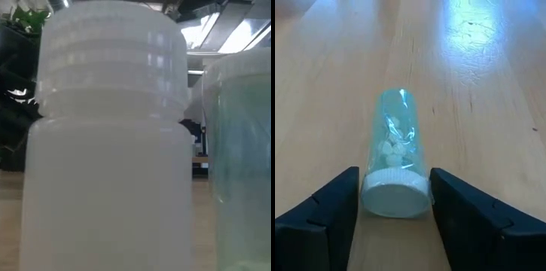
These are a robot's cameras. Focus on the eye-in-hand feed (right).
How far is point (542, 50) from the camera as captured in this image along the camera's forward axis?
22.7cm

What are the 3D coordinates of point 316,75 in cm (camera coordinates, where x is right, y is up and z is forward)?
(-6.8, 4.3, 16.8)

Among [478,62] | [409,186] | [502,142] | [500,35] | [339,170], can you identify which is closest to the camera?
[409,186]

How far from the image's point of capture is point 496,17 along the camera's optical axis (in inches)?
10.67

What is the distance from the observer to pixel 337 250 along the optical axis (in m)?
0.07

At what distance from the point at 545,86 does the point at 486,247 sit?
156 mm

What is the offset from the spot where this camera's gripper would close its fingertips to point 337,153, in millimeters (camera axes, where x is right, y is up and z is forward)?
(-31, 10, 13)

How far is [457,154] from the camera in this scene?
0.13 metres

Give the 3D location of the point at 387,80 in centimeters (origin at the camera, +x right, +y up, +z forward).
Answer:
(-1.7, 3.8, 17.1)

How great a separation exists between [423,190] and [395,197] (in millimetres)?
11

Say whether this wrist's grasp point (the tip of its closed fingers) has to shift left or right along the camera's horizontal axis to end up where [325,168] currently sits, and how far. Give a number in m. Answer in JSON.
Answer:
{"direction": "left", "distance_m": 0.036}

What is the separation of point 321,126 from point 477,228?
0.329 ft

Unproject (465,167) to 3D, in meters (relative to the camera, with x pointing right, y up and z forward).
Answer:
(0.027, -0.016, 0.127)

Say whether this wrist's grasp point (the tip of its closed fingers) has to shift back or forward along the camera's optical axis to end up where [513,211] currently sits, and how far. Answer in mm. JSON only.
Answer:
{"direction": "back", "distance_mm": 39}

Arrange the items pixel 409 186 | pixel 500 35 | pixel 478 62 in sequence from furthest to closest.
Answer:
pixel 500 35 → pixel 478 62 → pixel 409 186

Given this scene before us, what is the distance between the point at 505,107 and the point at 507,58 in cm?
6.6

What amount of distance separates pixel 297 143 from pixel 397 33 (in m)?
0.15

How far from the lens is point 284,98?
147 mm

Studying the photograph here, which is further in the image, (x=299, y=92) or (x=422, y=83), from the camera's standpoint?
(x=422, y=83)

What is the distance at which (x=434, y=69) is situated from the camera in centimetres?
18.8

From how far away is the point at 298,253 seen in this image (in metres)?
0.04

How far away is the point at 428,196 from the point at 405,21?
0.20 metres

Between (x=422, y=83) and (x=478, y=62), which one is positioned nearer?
(x=422, y=83)

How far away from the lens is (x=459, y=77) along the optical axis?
0.602 ft

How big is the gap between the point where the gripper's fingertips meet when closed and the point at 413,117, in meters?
0.03

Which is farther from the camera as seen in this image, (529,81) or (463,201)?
(529,81)

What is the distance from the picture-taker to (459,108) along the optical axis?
16.0 cm
